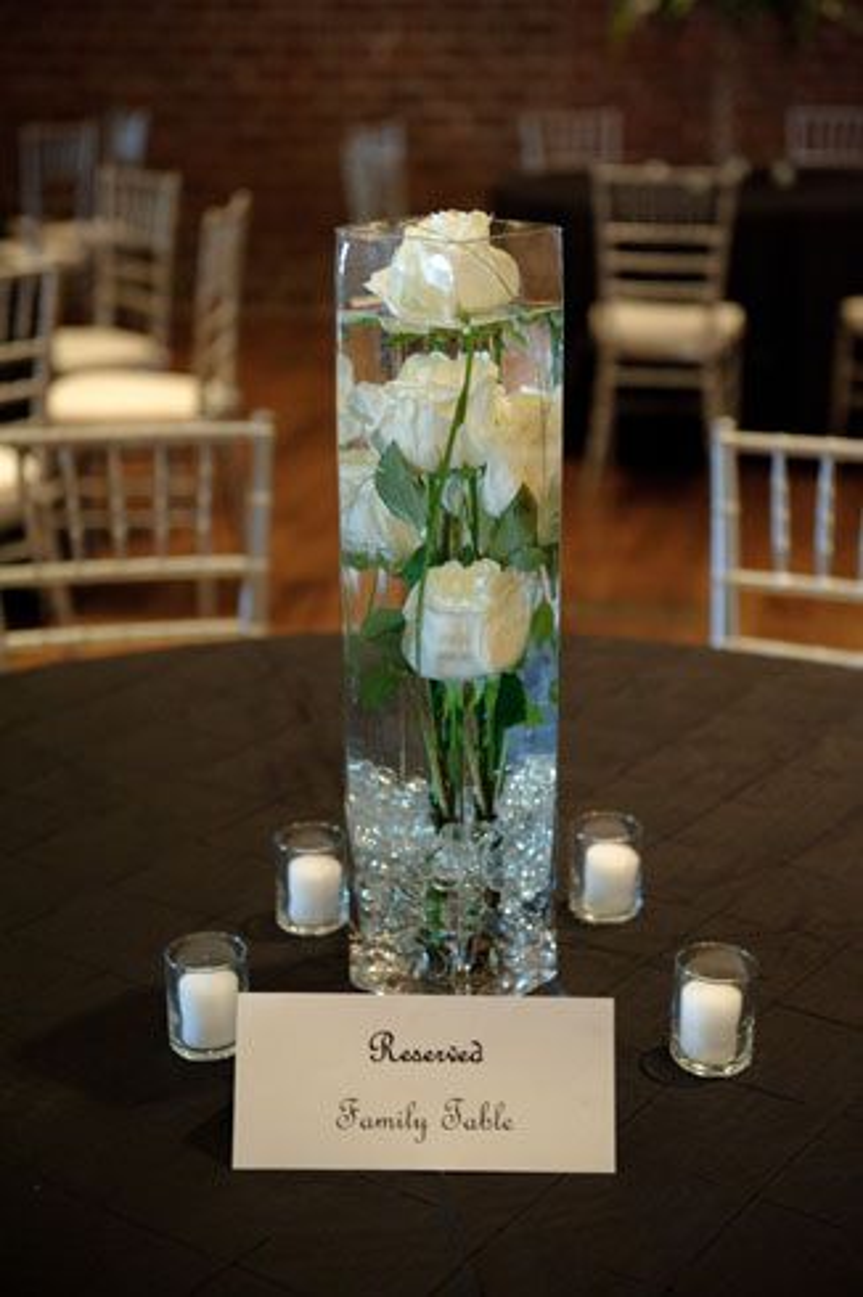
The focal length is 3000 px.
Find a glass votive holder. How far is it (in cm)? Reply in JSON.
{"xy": [713, 1009], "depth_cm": 174.8}
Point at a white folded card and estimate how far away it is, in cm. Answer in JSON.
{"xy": [424, 1083], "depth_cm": 169.1}
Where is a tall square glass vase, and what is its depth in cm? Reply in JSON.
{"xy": [448, 599], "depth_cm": 169.3}
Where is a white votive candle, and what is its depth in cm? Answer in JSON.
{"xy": [710, 1023], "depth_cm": 174.8}
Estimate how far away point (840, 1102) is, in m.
1.722
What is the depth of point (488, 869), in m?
1.795
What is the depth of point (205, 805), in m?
2.120
